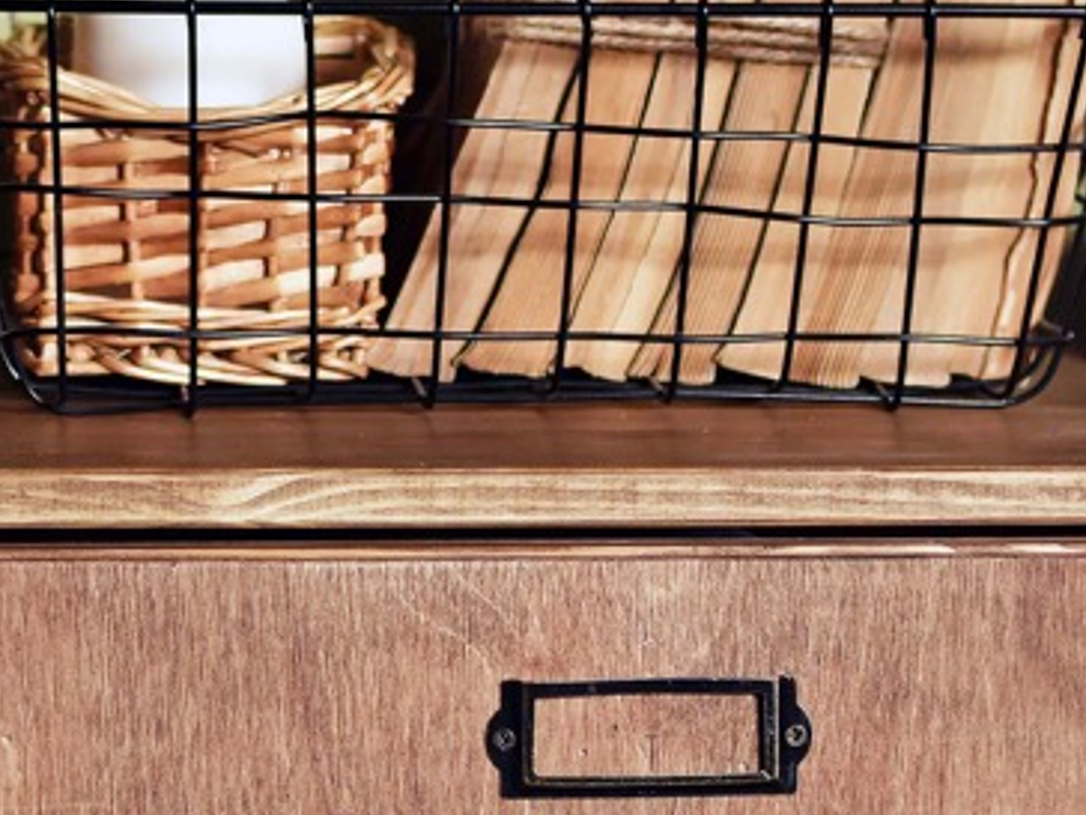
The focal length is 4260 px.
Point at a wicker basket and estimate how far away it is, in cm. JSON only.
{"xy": [201, 219], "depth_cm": 111.7}
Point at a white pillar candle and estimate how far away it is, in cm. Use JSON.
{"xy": [225, 40], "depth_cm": 113.5}
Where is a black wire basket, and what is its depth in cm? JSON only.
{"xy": [529, 186], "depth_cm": 115.6}
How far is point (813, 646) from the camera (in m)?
1.06
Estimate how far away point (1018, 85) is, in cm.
113.0
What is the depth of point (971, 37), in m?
1.13
